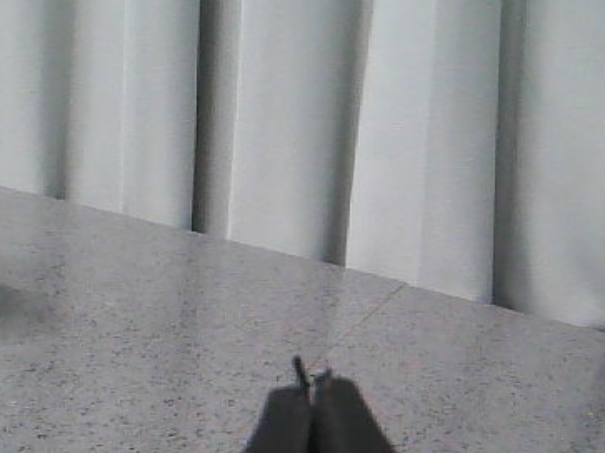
Determine the additional camera distance of the surface at [320, 258] over the surface at [99, 343]. Answer: 9.7 inches
If you stretched a string from the surface at [320, 258] straight to the surface at [257, 152], how long would it be? Answer: 4.5 inches
Estimate the distance from the camera to the surface at [37, 302]. Answer: 21.8 inches
Quick one: the surface at [257, 152] or the surface at [474, 313], which is farther out from the camera? Answer: the surface at [257, 152]
41 inches: is the surface at [409, 230] farther than that from the camera? (yes/no) Answer: no
Could you check if the surface at [552, 114] is closer to the camera than 59 inches? (yes/no) Answer: yes
